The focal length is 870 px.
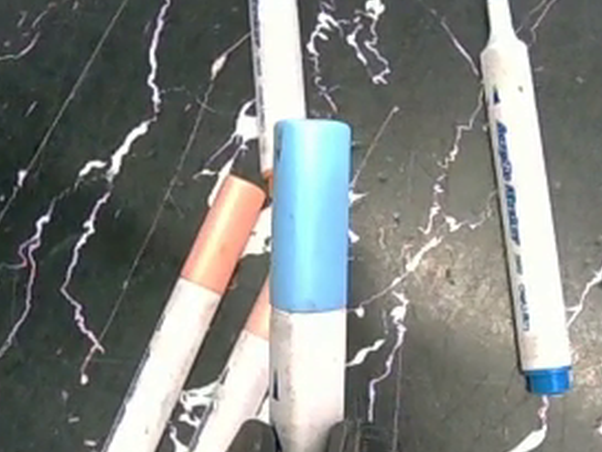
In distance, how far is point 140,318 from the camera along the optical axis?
9.50 inches

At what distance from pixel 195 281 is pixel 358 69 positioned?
7.3cm

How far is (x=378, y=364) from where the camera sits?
232 millimetres

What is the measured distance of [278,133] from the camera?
5.57 inches

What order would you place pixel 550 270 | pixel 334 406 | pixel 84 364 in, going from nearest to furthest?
pixel 334 406 < pixel 550 270 < pixel 84 364

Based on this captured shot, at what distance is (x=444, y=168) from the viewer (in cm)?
23.7

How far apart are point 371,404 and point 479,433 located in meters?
0.030

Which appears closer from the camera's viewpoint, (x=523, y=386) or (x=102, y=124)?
(x=523, y=386)

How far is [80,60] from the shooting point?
0.253 metres

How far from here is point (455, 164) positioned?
237 mm

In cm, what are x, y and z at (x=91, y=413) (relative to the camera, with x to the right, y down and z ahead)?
(-5.8, 5.2, 23.9)

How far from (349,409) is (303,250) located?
105 millimetres

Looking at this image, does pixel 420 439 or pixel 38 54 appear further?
pixel 38 54

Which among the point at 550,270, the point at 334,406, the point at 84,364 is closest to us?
the point at 334,406

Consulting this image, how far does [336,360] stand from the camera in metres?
0.140

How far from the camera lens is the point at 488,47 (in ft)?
0.768

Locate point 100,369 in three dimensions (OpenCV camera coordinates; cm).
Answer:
(-5.5, 4.0, 24.0)

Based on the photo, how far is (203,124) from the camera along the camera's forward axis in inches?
9.70

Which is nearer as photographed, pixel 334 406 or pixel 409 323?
pixel 334 406

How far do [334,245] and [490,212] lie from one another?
0.107m

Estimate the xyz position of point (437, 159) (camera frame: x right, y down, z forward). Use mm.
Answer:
(37, -18, 238)

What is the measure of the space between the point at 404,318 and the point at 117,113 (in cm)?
9.7

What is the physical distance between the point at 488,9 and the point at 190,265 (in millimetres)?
106
